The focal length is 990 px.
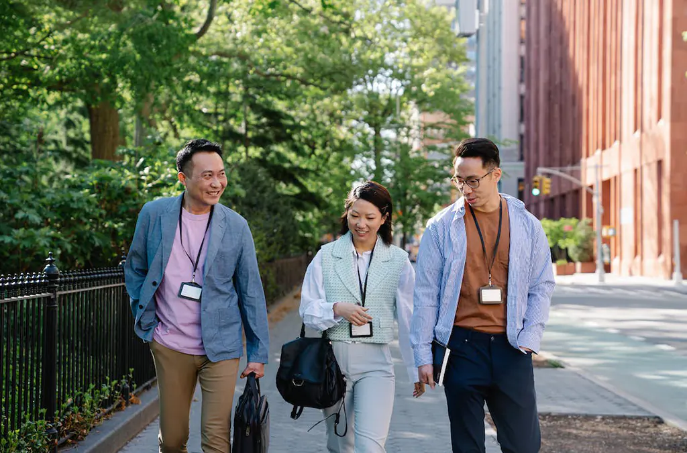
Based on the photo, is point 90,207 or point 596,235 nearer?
point 90,207

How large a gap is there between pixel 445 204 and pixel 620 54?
14822 mm

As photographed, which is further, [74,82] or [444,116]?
[444,116]

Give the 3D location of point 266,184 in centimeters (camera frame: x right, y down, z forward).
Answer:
(-227, -125, 2922)

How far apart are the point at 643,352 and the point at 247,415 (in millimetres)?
11384

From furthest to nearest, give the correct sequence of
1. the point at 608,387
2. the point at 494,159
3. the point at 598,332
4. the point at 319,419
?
the point at 598,332 > the point at 608,387 > the point at 319,419 > the point at 494,159

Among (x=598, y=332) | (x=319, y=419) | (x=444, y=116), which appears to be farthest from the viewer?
(x=444, y=116)

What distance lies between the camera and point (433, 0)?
44219mm

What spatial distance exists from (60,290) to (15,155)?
1522 cm

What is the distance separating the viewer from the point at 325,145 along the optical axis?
39.5m

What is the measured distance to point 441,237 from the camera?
4.49 metres

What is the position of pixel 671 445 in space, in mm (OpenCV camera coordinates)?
(2509, 1679, 7555)

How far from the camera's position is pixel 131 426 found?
25.1 feet

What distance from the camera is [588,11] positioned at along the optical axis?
208 ft

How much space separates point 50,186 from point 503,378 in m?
10.1

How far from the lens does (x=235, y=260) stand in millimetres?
4613

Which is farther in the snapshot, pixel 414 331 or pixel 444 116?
pixel 444 116

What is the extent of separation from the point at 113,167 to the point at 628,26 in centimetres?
4332

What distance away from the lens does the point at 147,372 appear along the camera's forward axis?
32.1ft

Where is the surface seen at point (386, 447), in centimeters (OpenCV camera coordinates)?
(31, 164, 729)

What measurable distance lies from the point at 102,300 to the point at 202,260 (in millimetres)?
3487

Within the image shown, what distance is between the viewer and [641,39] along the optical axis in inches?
1925

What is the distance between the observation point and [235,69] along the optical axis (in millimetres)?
26297
